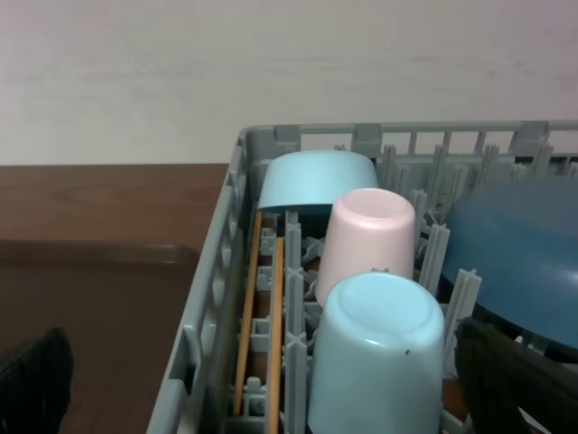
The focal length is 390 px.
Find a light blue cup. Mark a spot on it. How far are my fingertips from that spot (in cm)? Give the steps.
Where the fingertips would meet: pixel (254, 358), depth ≈ 9.5 cm
Light blue cup: pixel (377, 357), depth ≈ 17.4 cm
Forward = object depth - fingertip depth = 17.4 - 9.5 = 7.9 cm
Right of the fingertips ≈ 5.5 cm
Down from the fingertips ≈ 2.9 cm
Straight-line distance = √(forward² + right² + down²) = √(7.9² + 5.5² + 2.9²) = 10.1 cm
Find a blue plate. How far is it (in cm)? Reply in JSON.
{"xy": [549, 233], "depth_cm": 25.0}
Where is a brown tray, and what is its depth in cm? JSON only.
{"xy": [0, 289], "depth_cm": 38.0}
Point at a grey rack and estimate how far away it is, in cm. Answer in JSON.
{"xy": [434, 176], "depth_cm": 43.7}
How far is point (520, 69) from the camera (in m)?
0.521
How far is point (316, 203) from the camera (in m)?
0.315
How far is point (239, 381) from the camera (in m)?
0.261
